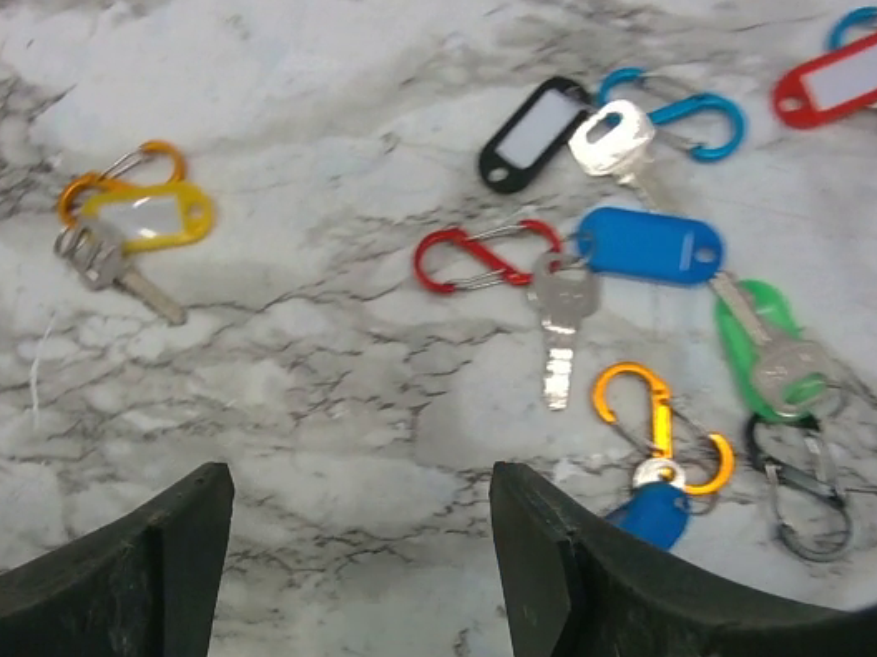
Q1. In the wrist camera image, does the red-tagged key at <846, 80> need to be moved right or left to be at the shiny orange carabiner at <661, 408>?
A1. left

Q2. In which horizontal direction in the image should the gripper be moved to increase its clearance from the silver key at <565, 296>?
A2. left

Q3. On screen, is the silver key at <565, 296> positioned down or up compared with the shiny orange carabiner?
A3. up

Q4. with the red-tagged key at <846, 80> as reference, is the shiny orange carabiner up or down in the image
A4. down

